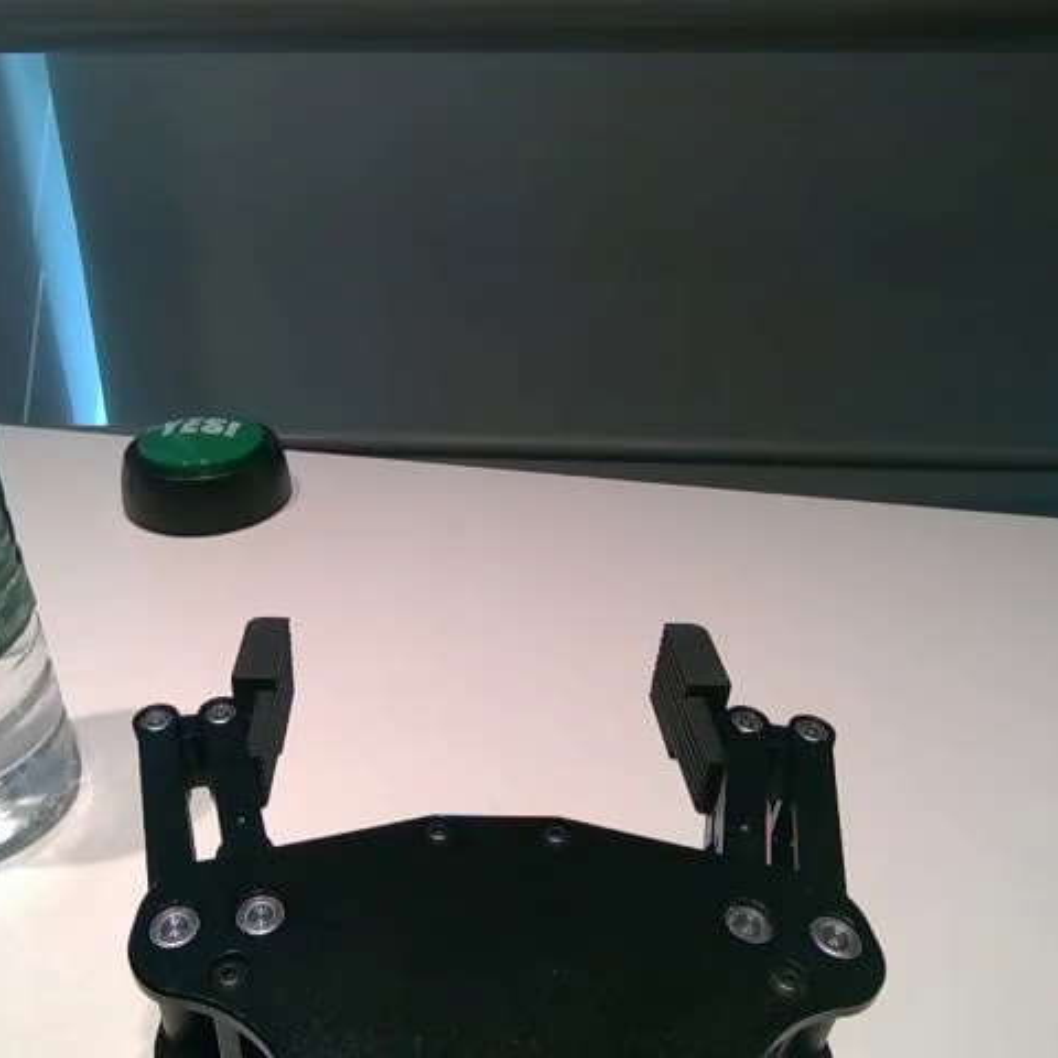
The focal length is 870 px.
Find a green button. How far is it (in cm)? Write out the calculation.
Location: (195, 446)
Edge pixels: (137, 446), (258, 446)
Apparent span = 258 − 137 = 121 px
Actual span ≈ 6.1 cm
Depth = focal length × actual span / apparent span = 870 × 6.1 / 121 = 43.9 cm
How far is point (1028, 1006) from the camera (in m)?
0.220
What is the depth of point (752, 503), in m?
0.454
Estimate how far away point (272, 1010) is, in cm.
9.2
